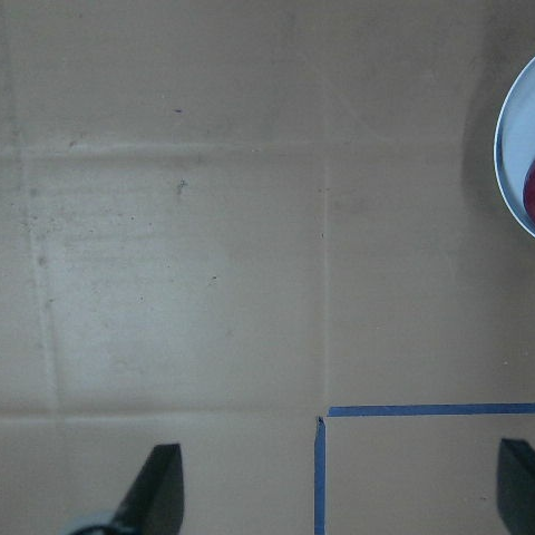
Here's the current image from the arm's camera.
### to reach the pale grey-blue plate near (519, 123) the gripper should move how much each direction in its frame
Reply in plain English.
The displacement from the fingertips to the pale grey-blue plate near (519, 123) in the end-effector frame is 0.166 m right, 0.151 m up and 0.271 m forward.

